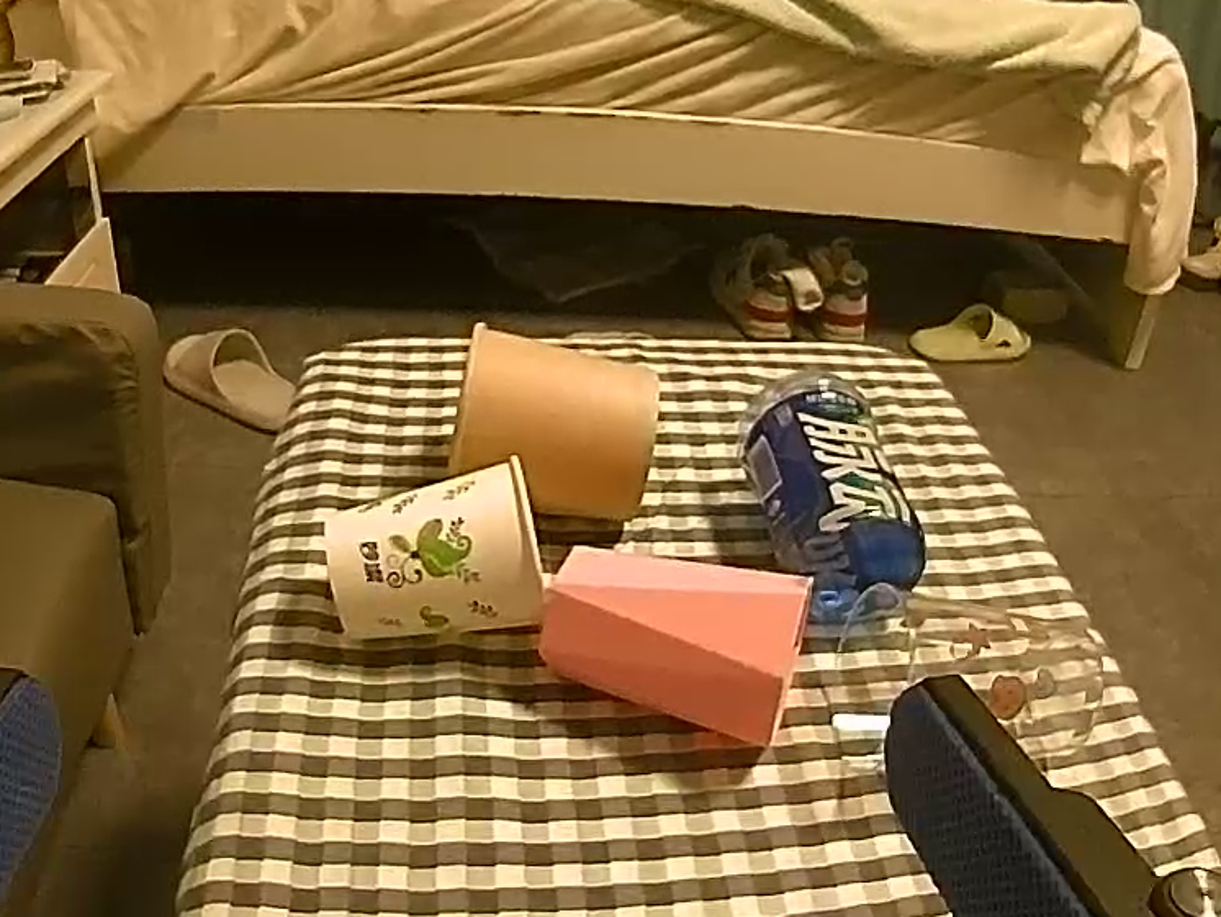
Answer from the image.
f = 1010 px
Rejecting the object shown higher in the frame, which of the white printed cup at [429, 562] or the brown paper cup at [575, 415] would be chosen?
the white printed cup
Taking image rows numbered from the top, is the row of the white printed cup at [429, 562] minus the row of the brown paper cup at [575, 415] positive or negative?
positive
